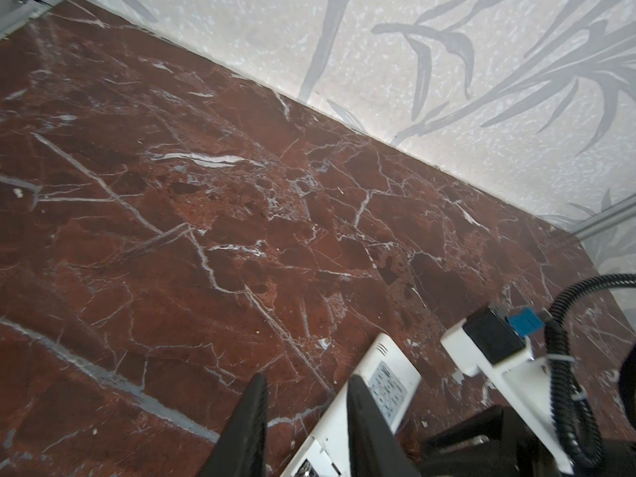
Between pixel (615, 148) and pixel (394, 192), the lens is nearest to pixel (394, 192).
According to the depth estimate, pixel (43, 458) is 150 mm from the camera.
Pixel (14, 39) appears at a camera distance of 271 mm.
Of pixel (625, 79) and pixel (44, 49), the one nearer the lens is pixel (44, 49).
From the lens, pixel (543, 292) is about 494 mm away.
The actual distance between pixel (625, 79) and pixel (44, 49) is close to 840 mm.
